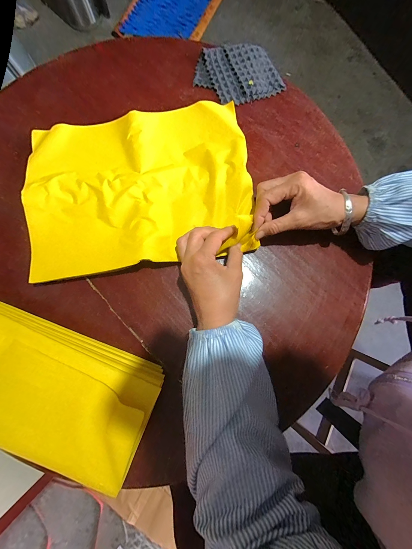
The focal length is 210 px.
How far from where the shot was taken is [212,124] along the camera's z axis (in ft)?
1.175

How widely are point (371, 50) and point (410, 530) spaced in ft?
5.780

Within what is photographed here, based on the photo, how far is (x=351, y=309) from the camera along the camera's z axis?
0.328m

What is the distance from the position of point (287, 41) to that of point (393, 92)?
1.947 ft

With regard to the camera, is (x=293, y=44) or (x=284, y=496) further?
(x=293, y=44)

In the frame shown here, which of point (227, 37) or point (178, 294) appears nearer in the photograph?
point (178, 294)

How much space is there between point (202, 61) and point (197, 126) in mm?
157

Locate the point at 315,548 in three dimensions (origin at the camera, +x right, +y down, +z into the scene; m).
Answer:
(0.086, 0.215, 0.168)

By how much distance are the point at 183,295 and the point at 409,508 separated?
28.0 centimetres

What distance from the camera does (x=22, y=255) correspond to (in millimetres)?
341

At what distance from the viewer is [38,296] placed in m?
0.321

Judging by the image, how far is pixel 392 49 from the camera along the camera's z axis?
1.003m

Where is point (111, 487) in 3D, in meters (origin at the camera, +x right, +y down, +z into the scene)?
(-0.094, 0.210, 0.211)

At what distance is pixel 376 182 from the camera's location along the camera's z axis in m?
0.295

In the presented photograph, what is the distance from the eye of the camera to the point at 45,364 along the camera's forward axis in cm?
23.1

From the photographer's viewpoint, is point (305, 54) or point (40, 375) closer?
point (40, 375)

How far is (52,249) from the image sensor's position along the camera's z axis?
12.71 inches

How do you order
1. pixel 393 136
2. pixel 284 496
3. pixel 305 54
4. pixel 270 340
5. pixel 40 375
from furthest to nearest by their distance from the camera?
1. pixel 305 54
2. pixel 393 136
3. pixel 270 340
4. pixel 40 375
5. pixel 284 496

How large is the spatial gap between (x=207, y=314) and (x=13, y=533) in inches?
40.23

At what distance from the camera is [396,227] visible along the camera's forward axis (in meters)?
0.271

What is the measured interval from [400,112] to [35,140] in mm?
1497

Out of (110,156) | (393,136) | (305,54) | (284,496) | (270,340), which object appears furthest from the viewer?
(305,54)

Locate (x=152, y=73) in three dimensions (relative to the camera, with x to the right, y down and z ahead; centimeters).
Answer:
(-10.2, -38.4, 40.9)
